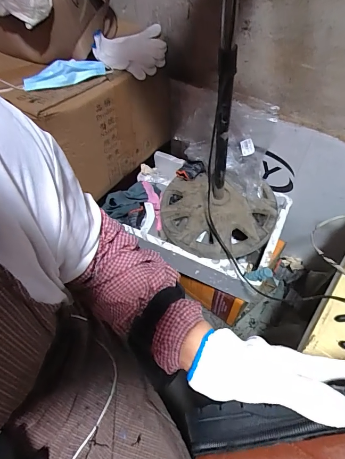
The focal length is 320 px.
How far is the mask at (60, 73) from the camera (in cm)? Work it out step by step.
Endpoints: (23, 80), (104, 65)
True size ≈ 16.7 cm
Size in the image = √((104 - 23)² + (80 - 65)²) = 82 px
Depth = focal length · true size / size in the image = 320 · 16.7 / 82 = 65.2 cm
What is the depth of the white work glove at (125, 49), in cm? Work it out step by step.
Endpoints: (92, 50), (166, 50)
True size ≈ 16.5 cm
Size in the image = 166 - 92 = 74 px
Depth = focal length · true size / size in the image = 320 · 16.5 / 74 = 71.4 cm
